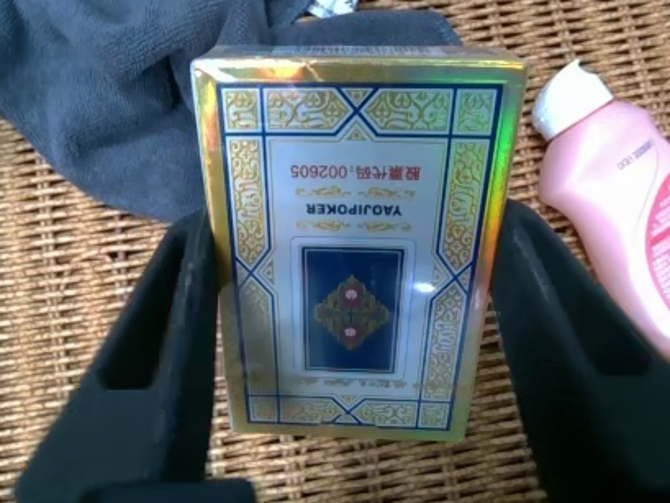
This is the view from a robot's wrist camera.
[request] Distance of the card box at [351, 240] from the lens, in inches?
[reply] 4.5 in.
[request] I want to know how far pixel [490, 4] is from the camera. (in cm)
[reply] 23.5 cm.
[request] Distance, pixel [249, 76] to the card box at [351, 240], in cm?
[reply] 4.0 cm.
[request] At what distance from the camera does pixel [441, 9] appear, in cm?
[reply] 23.2 cm.
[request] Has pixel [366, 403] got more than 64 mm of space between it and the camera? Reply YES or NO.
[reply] YES.
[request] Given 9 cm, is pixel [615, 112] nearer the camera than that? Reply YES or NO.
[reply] NO.
